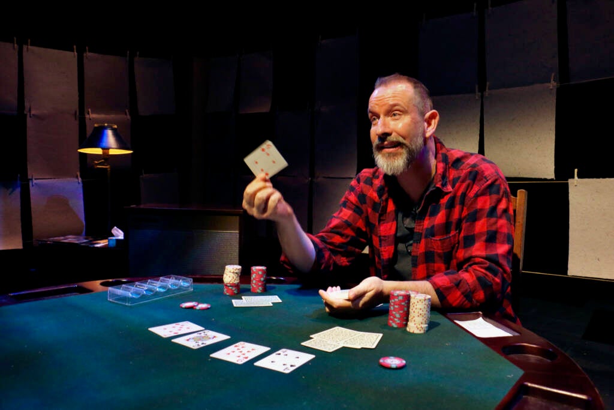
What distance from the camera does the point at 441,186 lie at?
1.91m

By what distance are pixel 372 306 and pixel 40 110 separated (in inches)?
152

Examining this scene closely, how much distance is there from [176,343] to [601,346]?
10.1 feet

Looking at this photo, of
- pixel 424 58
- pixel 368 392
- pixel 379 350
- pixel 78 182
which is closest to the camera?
pixel 368 392

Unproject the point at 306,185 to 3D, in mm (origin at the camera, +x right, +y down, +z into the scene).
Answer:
(-9, -193, 4324)

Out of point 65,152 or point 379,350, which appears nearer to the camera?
point 379,350

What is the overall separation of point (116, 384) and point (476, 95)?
3.23m

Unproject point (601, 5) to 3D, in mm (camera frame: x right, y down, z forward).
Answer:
(1940, -1314, 2916)

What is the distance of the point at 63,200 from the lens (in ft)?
13.7

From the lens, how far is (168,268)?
11.1 ft

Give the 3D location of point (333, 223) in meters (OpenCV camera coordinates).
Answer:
(0.13, 0.09, 2.22)

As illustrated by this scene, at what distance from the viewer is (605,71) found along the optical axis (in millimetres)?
2928

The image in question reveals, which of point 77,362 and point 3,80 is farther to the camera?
point 3,80

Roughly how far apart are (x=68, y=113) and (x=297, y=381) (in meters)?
4.13

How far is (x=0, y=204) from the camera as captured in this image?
3848 mm

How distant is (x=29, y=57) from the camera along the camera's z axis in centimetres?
397

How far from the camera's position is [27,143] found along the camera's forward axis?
4004 millimetres

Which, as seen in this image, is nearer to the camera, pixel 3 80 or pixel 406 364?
pixel 406 364

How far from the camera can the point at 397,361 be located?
43.1 inches

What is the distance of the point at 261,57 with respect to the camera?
4590mm

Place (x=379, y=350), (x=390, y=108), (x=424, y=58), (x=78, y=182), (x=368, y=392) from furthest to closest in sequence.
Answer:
(x=78, y=182), (x=424, y=58), (x=390, y=108), (x=379, y=350), (x=368, y=392)

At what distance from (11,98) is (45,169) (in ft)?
2.20

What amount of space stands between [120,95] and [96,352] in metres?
3.91
